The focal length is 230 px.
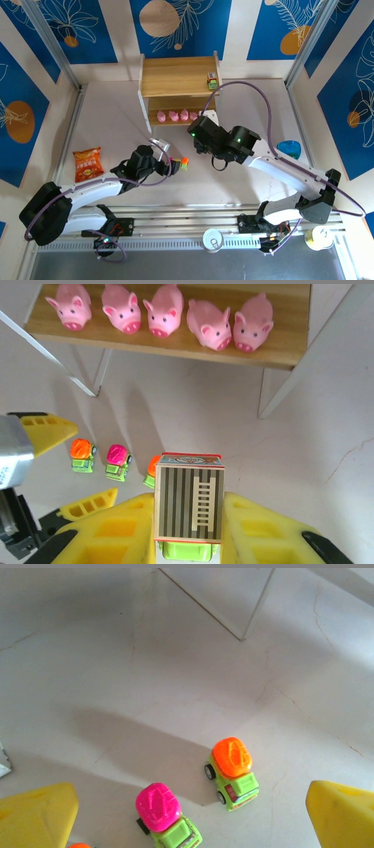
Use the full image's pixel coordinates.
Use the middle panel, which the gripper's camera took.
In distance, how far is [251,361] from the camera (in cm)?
21.5

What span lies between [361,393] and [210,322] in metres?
0.306

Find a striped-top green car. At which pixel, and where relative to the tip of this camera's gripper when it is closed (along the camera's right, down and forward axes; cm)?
(188, 500), offset (0.0, -0.6, -1.1)

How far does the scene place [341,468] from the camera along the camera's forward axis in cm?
33.2

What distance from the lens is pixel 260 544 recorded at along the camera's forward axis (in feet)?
0.189

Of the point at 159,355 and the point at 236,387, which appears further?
the point at 159,355

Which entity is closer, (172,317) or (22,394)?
(172,317)

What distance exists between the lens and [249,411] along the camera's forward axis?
0.366 m

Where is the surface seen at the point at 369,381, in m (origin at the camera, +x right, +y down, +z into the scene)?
(0.294, -0.068, 0.363)

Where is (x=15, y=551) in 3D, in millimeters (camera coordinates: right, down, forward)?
(-140, 105, 188)

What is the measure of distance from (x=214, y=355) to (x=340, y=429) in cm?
25.7

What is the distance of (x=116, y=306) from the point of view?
0.209 m

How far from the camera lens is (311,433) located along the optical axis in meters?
0.349

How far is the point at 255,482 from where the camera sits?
1.107 feet

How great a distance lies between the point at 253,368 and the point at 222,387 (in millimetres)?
64

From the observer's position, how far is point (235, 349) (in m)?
0.213

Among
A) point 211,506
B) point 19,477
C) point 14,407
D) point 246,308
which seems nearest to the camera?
point 211,506

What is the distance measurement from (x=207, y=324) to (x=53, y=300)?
147 millimetres
